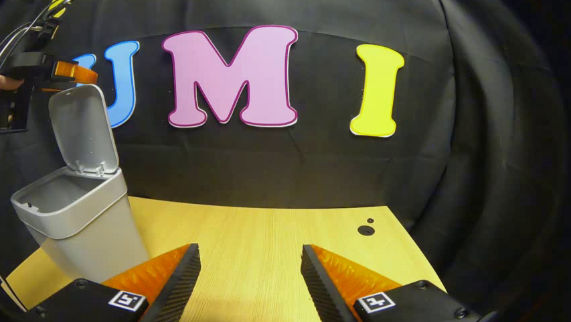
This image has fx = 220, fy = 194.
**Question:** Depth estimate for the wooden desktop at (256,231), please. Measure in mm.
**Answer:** I'd estimate 598 mm.

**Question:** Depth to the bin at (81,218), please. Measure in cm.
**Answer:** Estimated at 19.0 cm.

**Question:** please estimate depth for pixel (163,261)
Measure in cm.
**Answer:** Looks like 10.2 cm.

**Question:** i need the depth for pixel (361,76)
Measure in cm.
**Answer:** 52.2 cm or so.

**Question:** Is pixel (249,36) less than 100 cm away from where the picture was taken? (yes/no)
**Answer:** yes

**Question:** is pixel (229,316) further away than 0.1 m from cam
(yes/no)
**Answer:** yes

